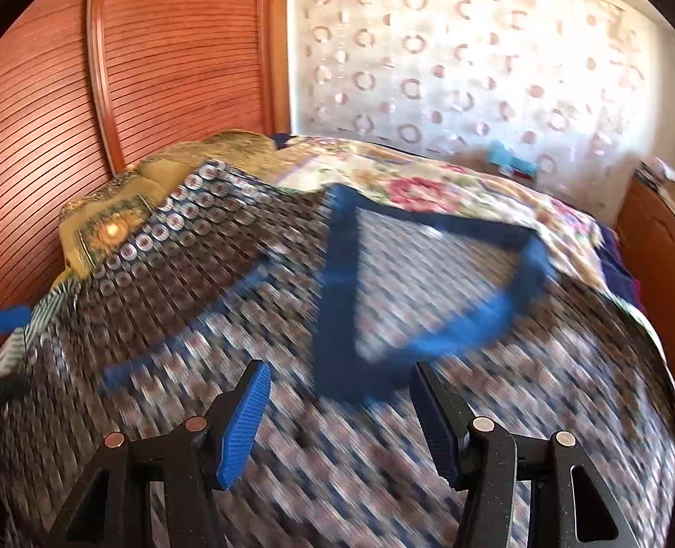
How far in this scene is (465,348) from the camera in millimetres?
150

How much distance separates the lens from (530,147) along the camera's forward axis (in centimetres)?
140.8

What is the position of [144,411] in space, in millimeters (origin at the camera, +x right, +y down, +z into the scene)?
(-101, 69, 122)

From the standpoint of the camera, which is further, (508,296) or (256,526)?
(508,296)

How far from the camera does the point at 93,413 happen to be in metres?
0.115

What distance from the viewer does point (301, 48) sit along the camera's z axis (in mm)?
1656

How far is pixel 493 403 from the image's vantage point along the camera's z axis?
0.121 meters

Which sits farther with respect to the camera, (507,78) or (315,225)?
(507,78)

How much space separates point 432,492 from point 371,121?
79.49 inches

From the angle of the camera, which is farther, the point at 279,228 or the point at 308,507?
the point at 279,228

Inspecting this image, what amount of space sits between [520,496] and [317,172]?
0.971 meters

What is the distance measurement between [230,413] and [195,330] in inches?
4.11

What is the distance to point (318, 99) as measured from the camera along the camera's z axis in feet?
6.078

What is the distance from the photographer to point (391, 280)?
0.197 meters

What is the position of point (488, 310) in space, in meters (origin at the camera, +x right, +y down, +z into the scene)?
(0.094, 0.021, 0.173)

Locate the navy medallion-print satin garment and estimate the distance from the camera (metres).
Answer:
(227, 272), 0.206 metres

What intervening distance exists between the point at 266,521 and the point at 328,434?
48 millimetres

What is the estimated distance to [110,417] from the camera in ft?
0.383
